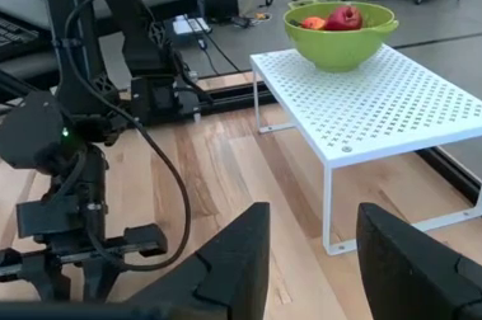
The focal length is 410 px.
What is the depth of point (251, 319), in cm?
7.5
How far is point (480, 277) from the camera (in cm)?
6.5
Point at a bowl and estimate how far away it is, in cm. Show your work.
Position in the image: (335, 50)
Opposite edges: (288, 33), (384, 39)
Span in the image = √((384 - 288)² + (39 - 33)²) = 96 px
Actual span ≈ 12.5 cm
Depth = focal length × actual span / span in the image = 410 × 12.5 / 96 = 53.4 cm
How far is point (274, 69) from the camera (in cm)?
60.4
